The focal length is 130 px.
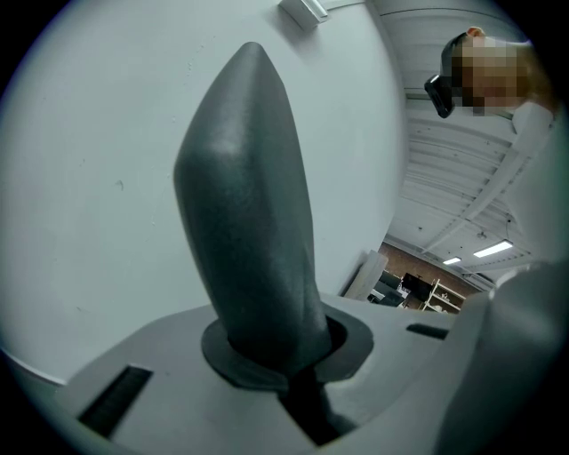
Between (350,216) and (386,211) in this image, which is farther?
(386,211)

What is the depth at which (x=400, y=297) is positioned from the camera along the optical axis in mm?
2330

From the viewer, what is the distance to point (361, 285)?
30.76 inches

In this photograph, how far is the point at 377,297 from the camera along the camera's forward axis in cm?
272.0

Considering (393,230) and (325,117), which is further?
(393,230)

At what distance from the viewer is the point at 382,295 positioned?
8.593 ft

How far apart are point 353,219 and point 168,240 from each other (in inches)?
23.35

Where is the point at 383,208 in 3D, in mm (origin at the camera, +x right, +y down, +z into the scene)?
(794, -147, 933)

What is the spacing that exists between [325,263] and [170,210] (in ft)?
1.623

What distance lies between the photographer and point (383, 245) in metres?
5.319

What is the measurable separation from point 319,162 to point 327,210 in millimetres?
141

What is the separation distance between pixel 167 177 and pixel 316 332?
207mm

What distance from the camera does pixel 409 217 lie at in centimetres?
288.5

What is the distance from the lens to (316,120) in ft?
0.768

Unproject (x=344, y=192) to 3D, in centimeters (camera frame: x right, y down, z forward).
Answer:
(19.2, -11.0, 40.4)

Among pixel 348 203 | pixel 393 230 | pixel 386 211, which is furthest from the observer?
pixel 393 230

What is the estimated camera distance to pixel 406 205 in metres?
2.583

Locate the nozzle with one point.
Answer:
(249,204)
